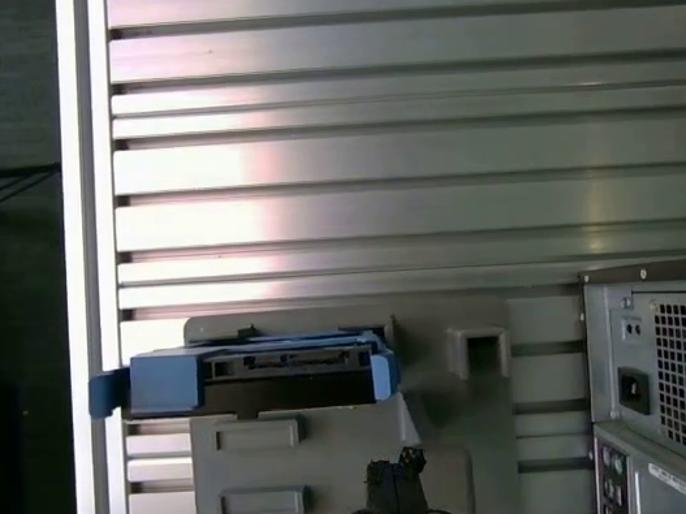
How long would a straight line from point (264, 258) to point (659, 199) be in centimeters? Digits only. -> 27.6
Distance, point (419, 424) to point (333, 262) in centimeters? Digits only. -> 12.4
Along the viewing direction, how far away is point (659, 199) in centimeters? Digits only. -> 34.8
Judging from the image, how far is point (216, 201) from point (504, 241) in centimeters? Digits only. -> 20.1
camera to point (504, 241) distance pls
[centimeters] Digits only. -> 35.2
i need the depth for point (41, 94)
[centimeters] Digits only. -> 127.3
What's the camera's distance to point (216, 201) in centimeters? Digits only. -> 36.4
